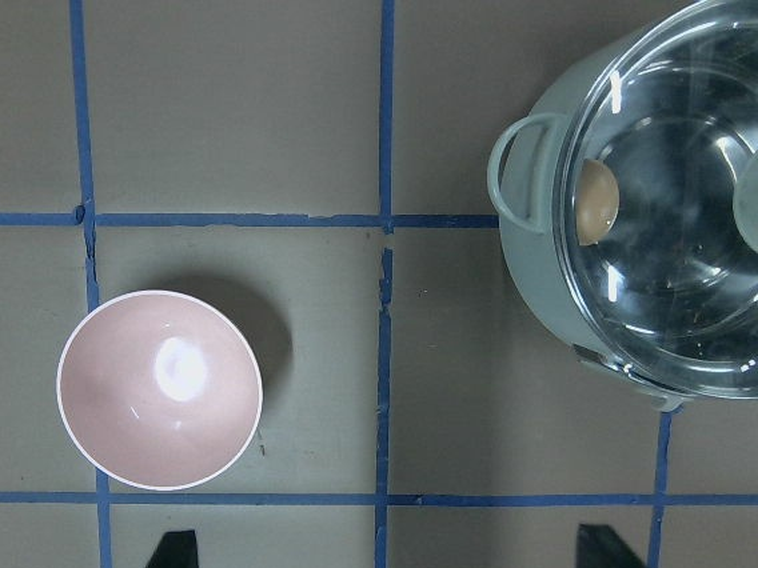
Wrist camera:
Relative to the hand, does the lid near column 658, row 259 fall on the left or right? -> Right.
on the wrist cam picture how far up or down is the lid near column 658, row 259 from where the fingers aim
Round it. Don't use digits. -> Seven centimetres up.
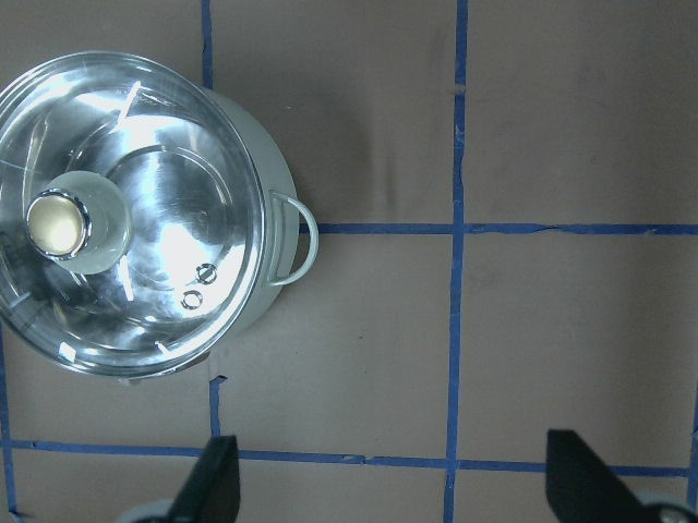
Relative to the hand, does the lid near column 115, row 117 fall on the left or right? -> Left.
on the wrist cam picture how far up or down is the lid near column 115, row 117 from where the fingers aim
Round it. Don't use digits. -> Fifteen centimetres up.
